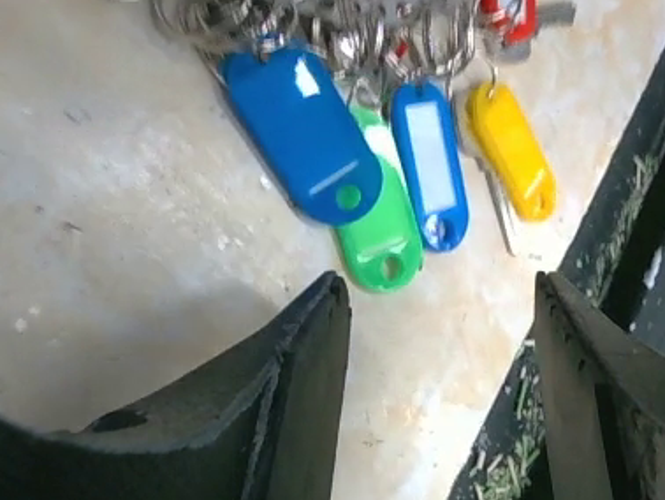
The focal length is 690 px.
1. Scanning the photo from top to bottom, do you reach the yellow-tagged key at pixel (509, 147) before the green tag at pixel (380, 245)?
Yes
2. With y growing downward, would a filter keeping objects whose y is greater than the y of the yellow-tagged key at pixel (509, 147) keep the green tag at pixel (380, 245)?
Yes
3. With x counting up from the image's left edge, would assigning the yellow-tagged key at pixel (509, 147)'s x to the green tag at pixel (380, 245) by mistake give an x that is too small or too large?
Too large
4. Compared with the green tag at pixel (380, 245), which side edge of the frame is the yellow-tagged key at pixel (509, 147) farther from, left or right?
Left
